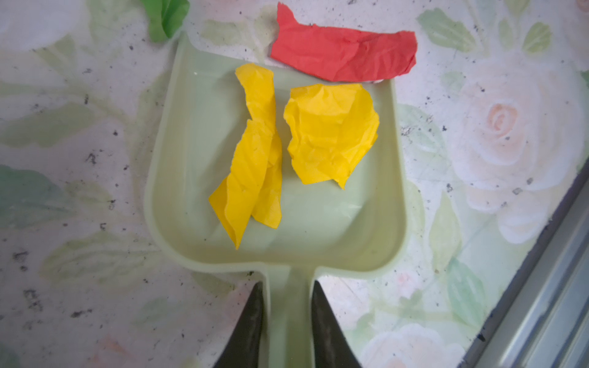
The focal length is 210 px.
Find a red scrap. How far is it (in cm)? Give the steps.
Position in the image: (344, 52)
Edge pixels: (278, 36), (414, 65)
Size in pixels = √((414 − 278)² + (65 − 36)²) = 139 px
Actual size ≈ 8.7 cm
Distance = focal length × actual size ÷ size in pixels = 210 × 8.7 ÷ 139 = 13.1 cm
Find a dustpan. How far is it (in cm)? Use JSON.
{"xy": [322, 232], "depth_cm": 11.8}
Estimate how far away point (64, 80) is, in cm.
11.3
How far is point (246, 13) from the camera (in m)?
0.132
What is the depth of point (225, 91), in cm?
12.4
